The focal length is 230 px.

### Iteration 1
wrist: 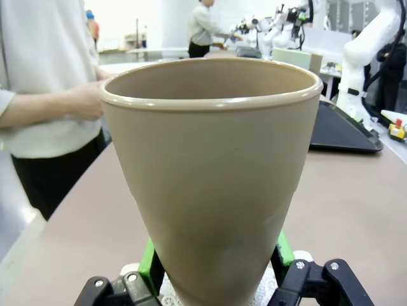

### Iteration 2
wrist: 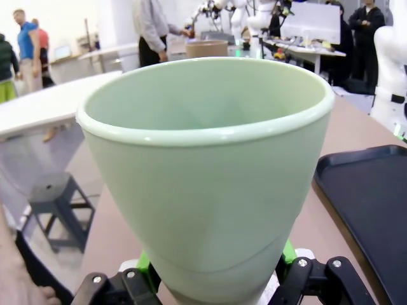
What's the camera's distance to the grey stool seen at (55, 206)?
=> about 995 millimetres
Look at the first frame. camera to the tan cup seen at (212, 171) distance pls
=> about 57 millimetres
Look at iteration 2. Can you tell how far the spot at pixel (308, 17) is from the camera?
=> about 1674 millimetres
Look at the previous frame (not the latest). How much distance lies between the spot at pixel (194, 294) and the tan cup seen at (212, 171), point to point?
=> about 80 millimetres
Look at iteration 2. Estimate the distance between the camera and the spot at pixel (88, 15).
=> about 3235 millimetres
